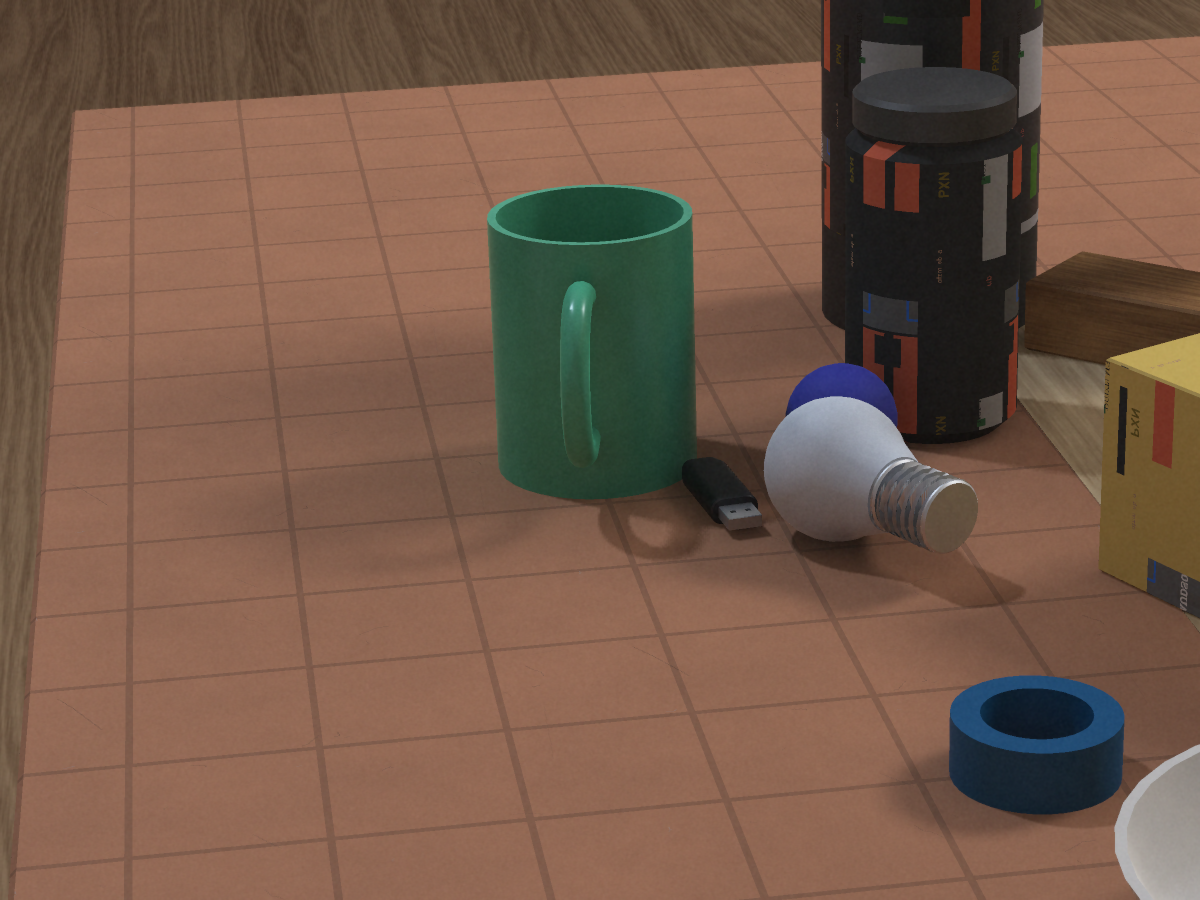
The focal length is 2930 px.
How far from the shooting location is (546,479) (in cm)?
103.7

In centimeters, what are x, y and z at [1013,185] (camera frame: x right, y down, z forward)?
(14.8, -9.4, 104.7)

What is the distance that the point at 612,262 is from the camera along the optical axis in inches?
39.50

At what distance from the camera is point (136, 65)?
4325 millimetres

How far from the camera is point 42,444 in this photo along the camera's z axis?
9.485 ft

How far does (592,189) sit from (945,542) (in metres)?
0.205

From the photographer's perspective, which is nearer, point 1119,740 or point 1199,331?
point 1119,740

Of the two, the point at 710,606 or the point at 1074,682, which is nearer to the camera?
the point at 1074,682

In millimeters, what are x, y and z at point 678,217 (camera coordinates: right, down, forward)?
(28, -83, 1045)

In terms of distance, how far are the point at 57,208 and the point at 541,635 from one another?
281.9 centimetres

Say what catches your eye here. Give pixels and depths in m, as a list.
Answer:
- jar (935,247): 1.040 m

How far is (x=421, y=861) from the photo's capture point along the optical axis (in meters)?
0.799

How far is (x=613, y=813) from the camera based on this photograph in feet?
2.692

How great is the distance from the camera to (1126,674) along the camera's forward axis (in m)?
0.892

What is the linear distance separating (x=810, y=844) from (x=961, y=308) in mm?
303

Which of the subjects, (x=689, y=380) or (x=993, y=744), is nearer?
(x=993, y=744)

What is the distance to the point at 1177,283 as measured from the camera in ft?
3.754

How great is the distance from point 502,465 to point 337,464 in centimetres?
6.3
